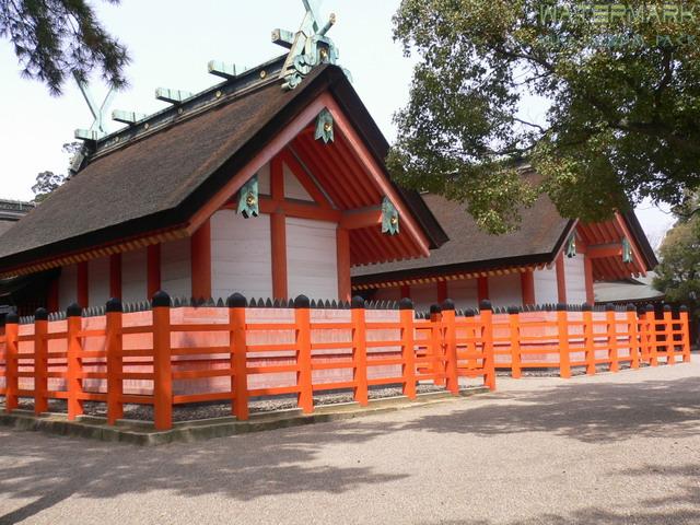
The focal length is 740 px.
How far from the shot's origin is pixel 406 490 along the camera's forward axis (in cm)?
564

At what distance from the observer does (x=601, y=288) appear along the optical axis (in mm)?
35688

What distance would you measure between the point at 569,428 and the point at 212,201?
5.67m

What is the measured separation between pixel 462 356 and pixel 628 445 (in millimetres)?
6212

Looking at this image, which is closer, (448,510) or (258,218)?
(448,510)

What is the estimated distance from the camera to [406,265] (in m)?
21.6

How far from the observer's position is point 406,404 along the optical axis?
11234 millimetres

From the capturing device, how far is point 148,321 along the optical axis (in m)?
10.6

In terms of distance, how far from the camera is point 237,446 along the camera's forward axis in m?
8.00

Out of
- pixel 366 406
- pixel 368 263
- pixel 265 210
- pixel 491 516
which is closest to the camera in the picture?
pixel 491 516

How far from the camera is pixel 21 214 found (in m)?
26.2

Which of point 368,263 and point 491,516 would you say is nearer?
point 491,516

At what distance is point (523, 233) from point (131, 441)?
13.7 metres

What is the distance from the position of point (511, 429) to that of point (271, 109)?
20.4 feet

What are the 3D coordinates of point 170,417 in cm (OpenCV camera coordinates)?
(-206, 177, 852)

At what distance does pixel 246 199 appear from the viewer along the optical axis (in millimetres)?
11328

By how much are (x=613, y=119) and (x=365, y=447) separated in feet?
15.8

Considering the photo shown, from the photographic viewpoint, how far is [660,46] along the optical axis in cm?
805

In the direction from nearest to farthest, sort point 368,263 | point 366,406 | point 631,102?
1. point 631,102
2. point 366,406
3. point 368,263

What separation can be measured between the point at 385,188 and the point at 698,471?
333 inches

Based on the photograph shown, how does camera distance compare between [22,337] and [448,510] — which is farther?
[22,337]

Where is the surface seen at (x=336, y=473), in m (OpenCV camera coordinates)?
(-0.12, 1.82, 6.45)

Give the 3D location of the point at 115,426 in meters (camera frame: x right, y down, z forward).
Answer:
(-2.89, 2.01, 9.16)
